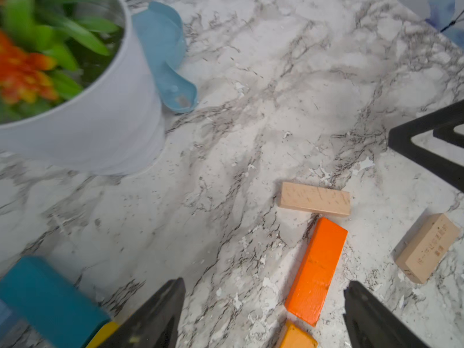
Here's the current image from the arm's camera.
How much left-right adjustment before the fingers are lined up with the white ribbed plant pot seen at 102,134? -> 0.110 m to the left, more or less.
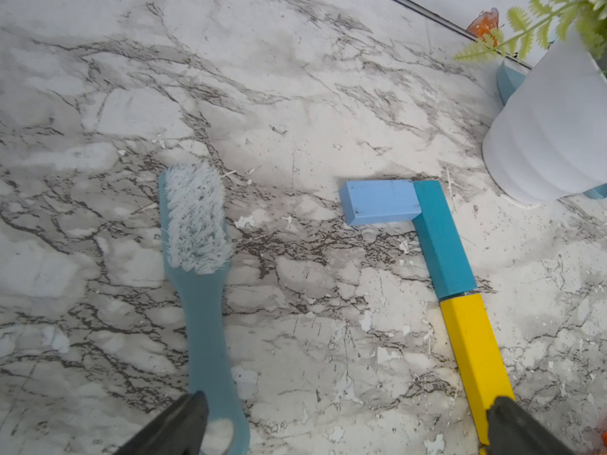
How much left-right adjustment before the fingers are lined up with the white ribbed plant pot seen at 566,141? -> 0.176 m to the right, more or less.
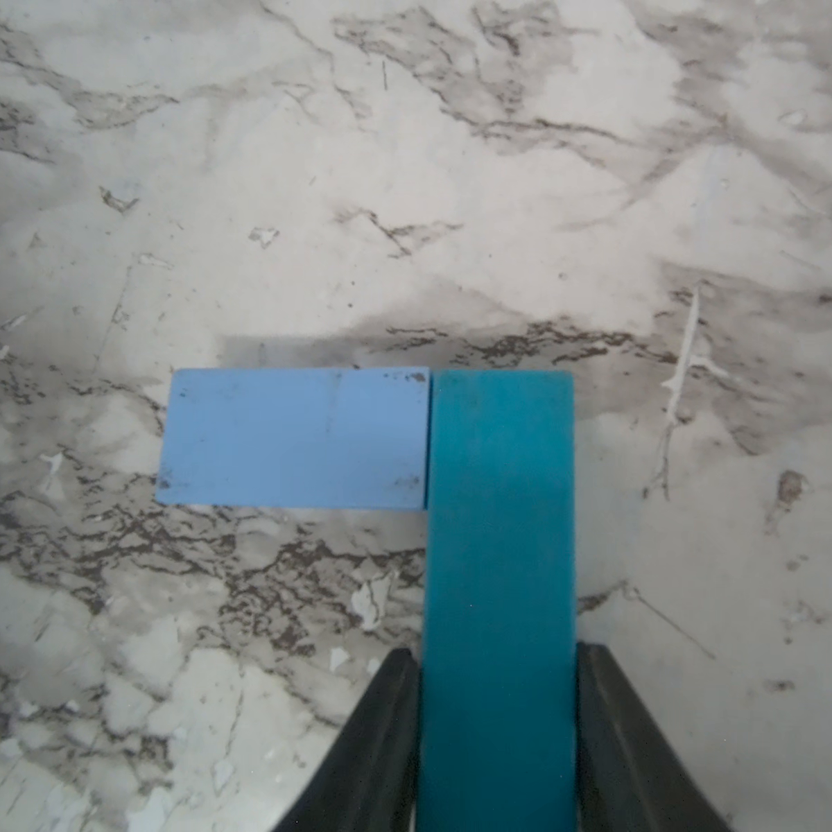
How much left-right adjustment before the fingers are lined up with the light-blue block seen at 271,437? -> 0.047 m to the left, more or less.
